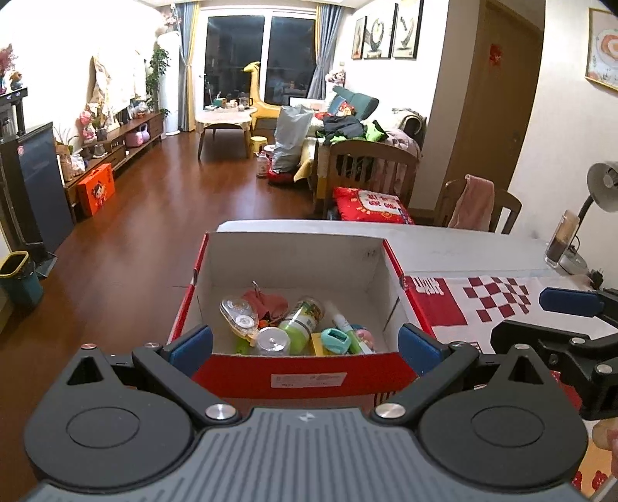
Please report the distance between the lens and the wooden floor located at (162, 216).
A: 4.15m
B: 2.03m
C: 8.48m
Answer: B
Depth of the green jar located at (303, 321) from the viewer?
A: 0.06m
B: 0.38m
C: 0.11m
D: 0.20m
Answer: B
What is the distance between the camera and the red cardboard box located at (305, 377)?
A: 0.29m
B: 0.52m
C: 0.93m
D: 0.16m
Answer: A
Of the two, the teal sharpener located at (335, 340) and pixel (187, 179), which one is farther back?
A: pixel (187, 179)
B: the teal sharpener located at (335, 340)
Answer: A
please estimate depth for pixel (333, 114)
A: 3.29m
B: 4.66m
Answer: A
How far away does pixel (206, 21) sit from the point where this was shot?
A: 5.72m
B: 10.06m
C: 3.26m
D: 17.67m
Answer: C
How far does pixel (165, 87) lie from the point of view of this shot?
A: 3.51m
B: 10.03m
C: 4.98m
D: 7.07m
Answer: A
